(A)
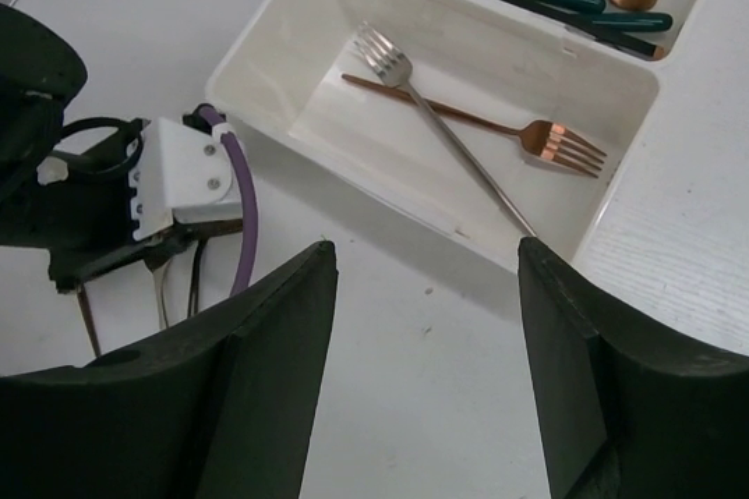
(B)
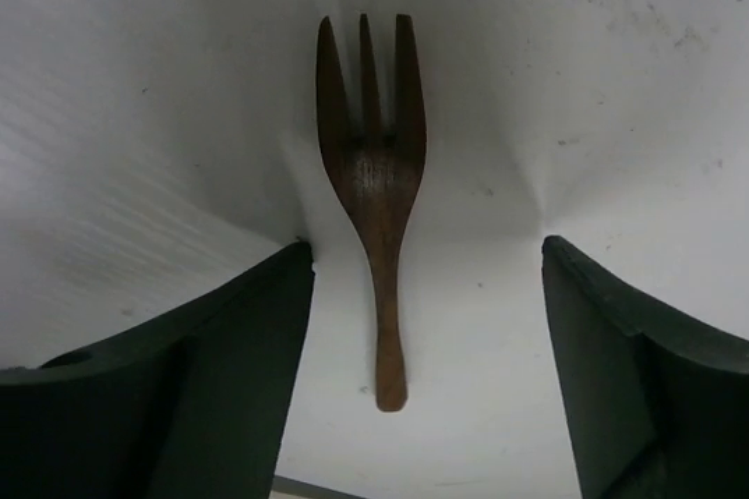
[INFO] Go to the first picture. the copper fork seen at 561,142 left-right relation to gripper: right
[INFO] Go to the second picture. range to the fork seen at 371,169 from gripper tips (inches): 1.4
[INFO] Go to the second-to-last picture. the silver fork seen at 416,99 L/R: left
